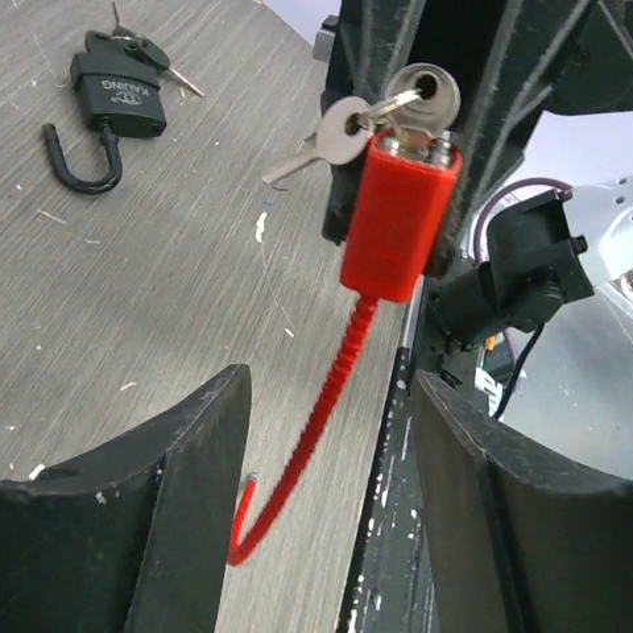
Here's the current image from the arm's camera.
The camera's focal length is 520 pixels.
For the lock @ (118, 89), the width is 0.058 m.
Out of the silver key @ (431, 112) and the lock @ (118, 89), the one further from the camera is the lock.
